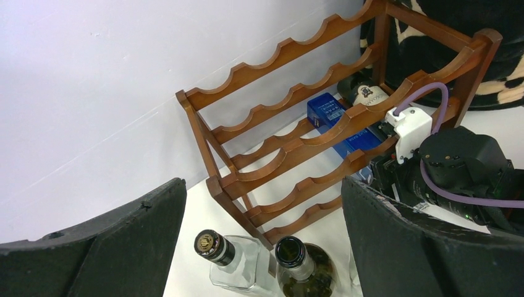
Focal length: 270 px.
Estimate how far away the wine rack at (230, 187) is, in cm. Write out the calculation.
Actual span: about 43.0 cm
Edge pixels: (207, 178), (499, 34)
Span in the image = sqrt((499 - 207)^2 + (178 - 34)^2) = 326 px
Distance = focal length * actual span / span in the image = 270 * 43.0 / 326 = 35.6 cm
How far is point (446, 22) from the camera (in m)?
0.405
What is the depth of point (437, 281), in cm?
6.6
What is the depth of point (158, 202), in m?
0.109
